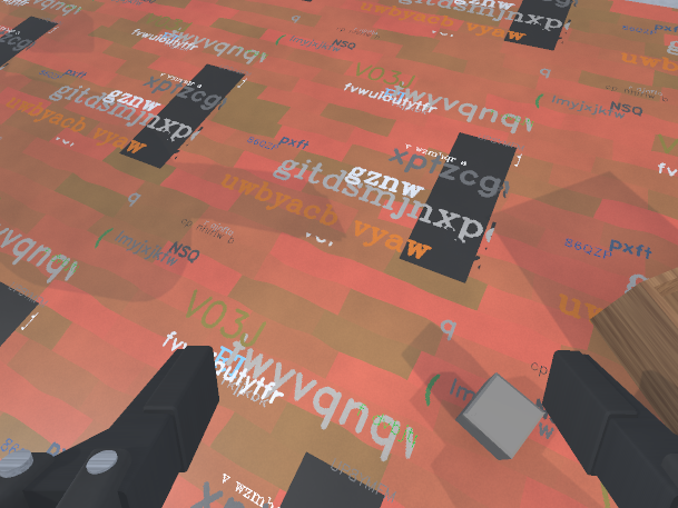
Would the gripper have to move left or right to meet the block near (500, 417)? right
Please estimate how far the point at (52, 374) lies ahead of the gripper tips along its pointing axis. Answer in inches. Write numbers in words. three inches
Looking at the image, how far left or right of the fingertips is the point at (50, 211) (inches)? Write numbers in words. left: eight inches
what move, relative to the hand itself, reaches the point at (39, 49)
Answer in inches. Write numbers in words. left: eleven inches, up: five inches and forward: twelve inches
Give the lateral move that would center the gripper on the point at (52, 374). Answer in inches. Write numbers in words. left: six inches
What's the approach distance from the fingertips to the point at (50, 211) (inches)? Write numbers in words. six inches
